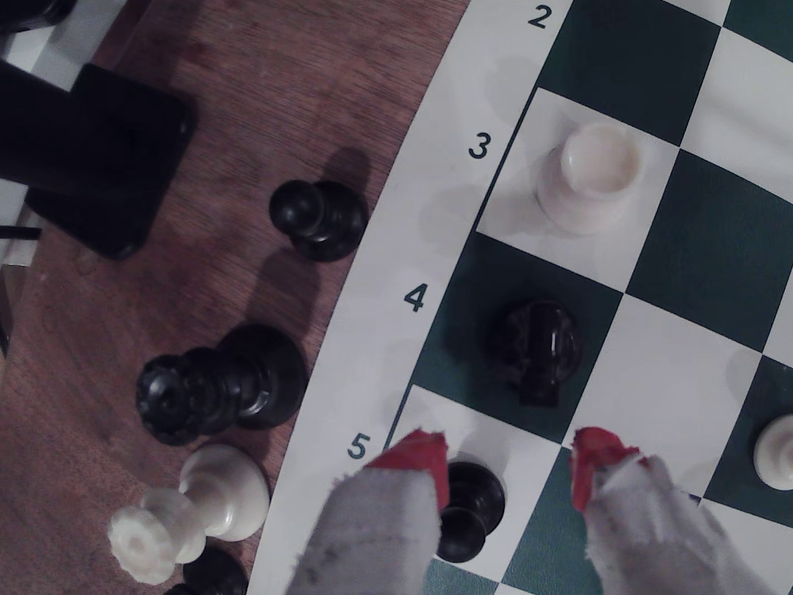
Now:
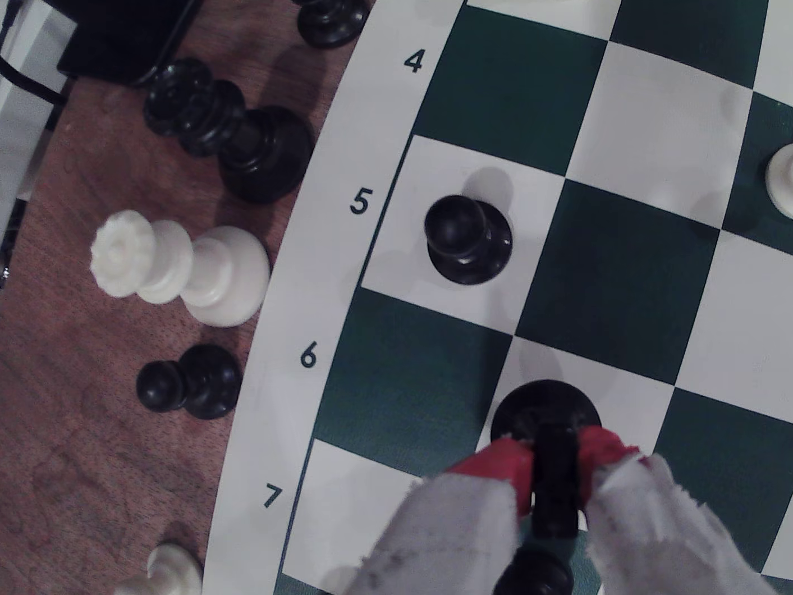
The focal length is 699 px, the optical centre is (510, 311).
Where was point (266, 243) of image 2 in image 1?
[264, 468]
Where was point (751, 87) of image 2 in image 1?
[761, 351]
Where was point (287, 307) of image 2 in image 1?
[288, 530]
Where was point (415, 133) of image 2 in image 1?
[414, 381]
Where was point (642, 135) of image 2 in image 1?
[644, 403]
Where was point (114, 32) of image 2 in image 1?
[82, 195]
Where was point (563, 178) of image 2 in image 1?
[560, 444]
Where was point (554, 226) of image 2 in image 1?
[547, 489]
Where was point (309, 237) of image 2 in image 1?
[307, 470]
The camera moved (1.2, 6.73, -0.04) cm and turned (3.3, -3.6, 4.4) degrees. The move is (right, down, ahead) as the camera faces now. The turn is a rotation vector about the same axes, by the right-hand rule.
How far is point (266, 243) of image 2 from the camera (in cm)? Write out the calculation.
In image 1: (264, 468)
Lens distortion: too large to triangulate
Estimated depth ≈ 15.7 cm
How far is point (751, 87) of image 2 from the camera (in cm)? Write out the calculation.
In image 1: (761, 351)
Lens distortion: too large to triangulate
Estimated depth ≈ 15.2 cm
